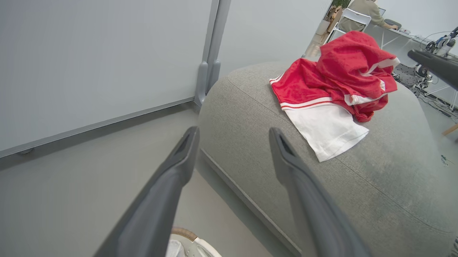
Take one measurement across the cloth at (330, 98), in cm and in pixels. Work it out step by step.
Actual size ≈ 22.4 cm
Endpoints: (294, 125), (392, 54)
Size in pixels = √((392 - 294)² + (125 - 54)²) = 121 px
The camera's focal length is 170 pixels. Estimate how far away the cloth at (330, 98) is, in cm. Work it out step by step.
Distance from the camera = focal length × actual size / size in pixels = 170 × 22.4 / 121 = 31.5 cm
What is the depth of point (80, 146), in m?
0.52
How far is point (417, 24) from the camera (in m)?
2.57
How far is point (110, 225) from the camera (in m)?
0.40
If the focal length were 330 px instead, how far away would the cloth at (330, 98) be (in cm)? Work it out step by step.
Distance from the camera = focal length × actual size / size in pixels = 330 × 22.4 / 121 = 61.1 cm
